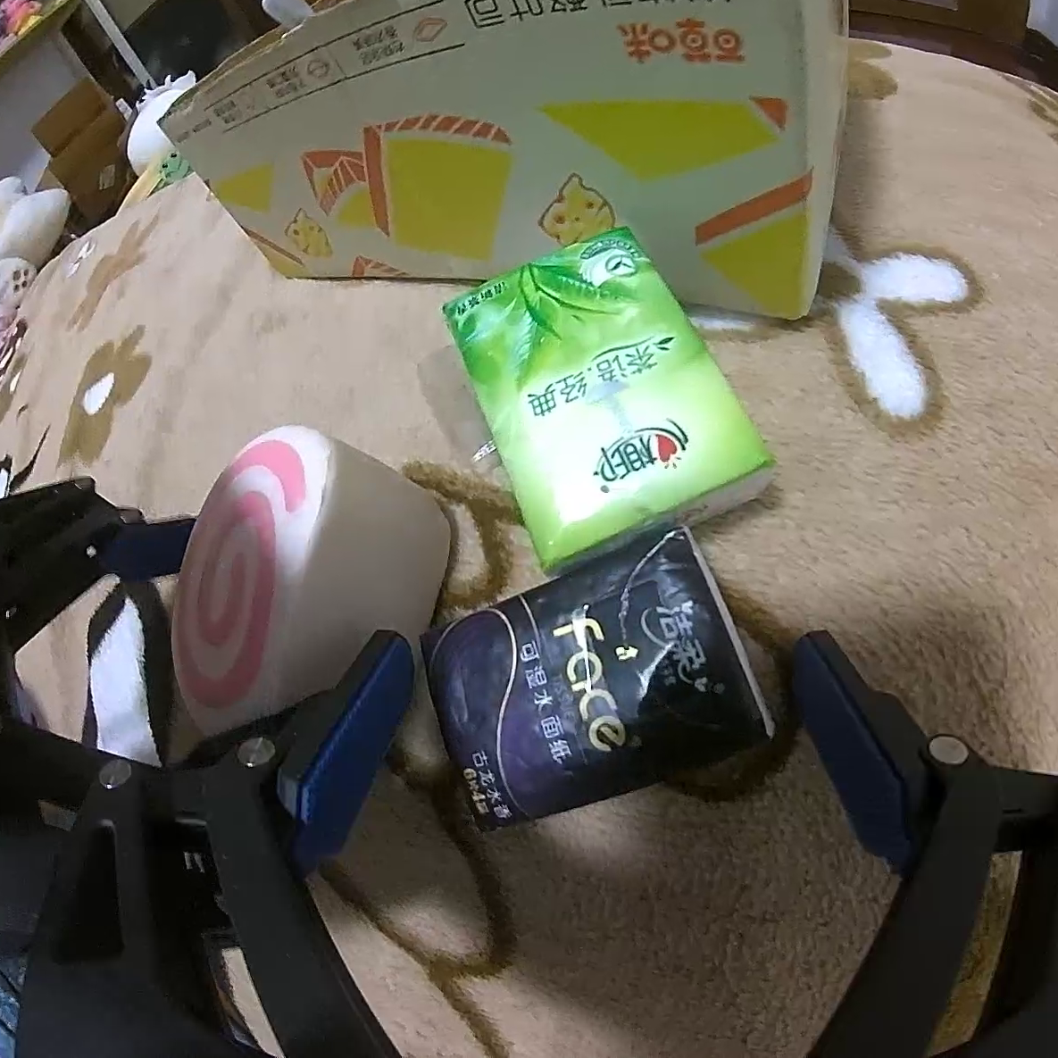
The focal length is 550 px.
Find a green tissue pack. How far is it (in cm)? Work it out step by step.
Location: (605, 398)
Edges: (491, 440), (710, 353)
Span in pixels = sqrt((710 - 491)^2 + (440 - 353)^2) = 236 px
Physical span: about 5.1 cm
Depth = focal length * physical span / span in pixels = 550 * 5.1 / 236 = 11.9 cm
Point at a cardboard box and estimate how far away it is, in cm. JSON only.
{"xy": [534, 121], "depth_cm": 10.9}
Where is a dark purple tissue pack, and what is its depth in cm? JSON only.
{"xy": [596, 684], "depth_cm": 9.9}
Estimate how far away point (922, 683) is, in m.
0.103
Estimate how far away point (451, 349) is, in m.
0.175
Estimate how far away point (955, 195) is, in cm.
15.3
